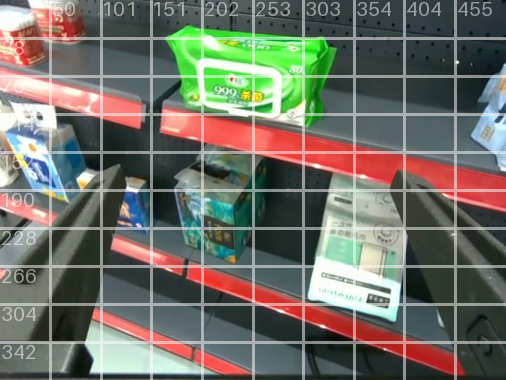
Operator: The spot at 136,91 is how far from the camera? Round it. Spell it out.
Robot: Twenty-one inches
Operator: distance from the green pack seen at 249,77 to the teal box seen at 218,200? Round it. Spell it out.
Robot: Eleven inches
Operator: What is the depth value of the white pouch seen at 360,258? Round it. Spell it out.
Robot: Twenty-eight inches
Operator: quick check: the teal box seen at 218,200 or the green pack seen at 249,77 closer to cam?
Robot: The green pack
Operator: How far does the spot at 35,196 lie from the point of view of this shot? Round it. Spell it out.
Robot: Thirty-eight inches
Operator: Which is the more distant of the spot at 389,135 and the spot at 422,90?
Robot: The spot at 422,90
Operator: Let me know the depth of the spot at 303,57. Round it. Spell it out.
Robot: Sixteen inches
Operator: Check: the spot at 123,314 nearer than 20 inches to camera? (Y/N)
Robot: N
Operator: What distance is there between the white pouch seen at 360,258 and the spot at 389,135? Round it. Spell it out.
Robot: Thirteen inches
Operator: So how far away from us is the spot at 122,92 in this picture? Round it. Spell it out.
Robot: Twenty-one inches
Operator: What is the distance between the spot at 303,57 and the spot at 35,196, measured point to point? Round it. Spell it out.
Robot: Thirty-six inches
